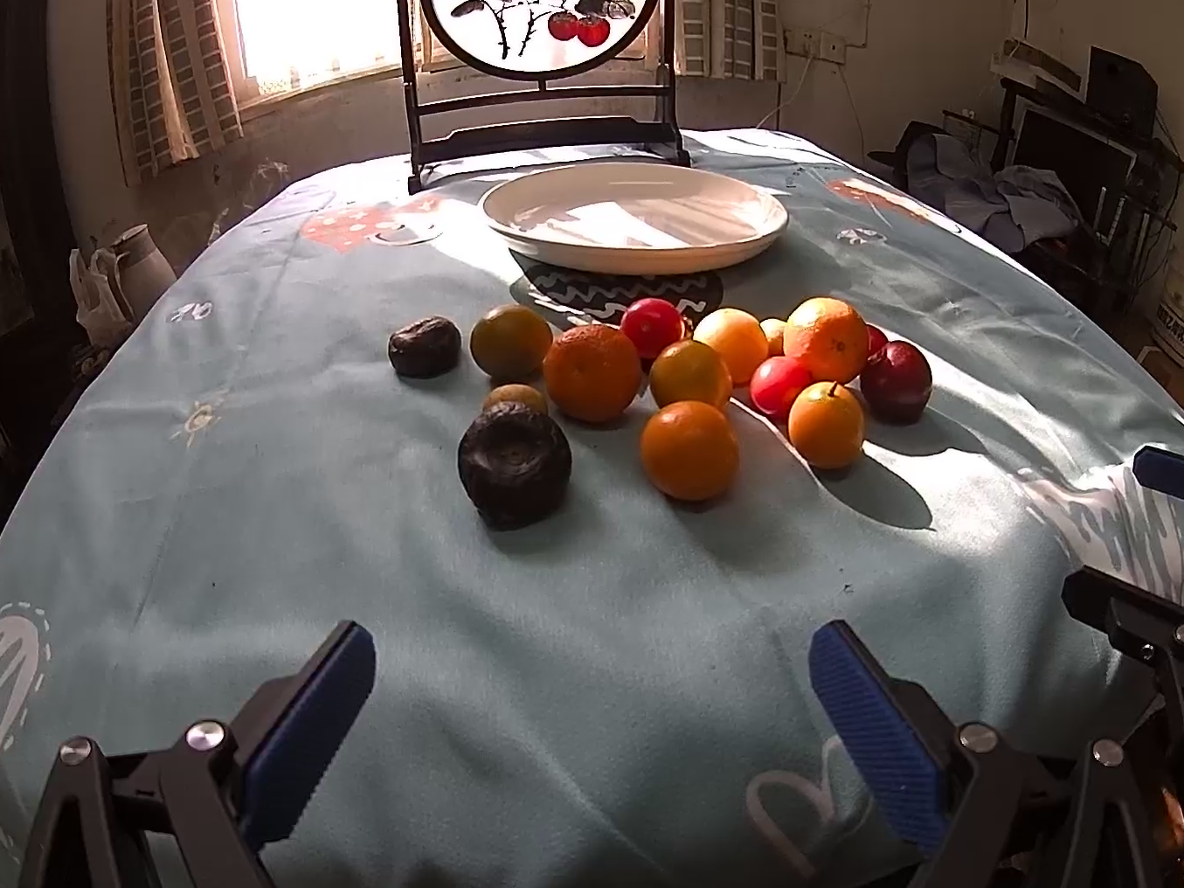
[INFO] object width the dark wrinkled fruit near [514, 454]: 44 millimeters
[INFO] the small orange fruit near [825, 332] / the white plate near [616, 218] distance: 275 millimeters
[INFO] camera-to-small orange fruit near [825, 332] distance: 235 millimeters
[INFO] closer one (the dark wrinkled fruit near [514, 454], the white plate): The dark wrinkled fruit
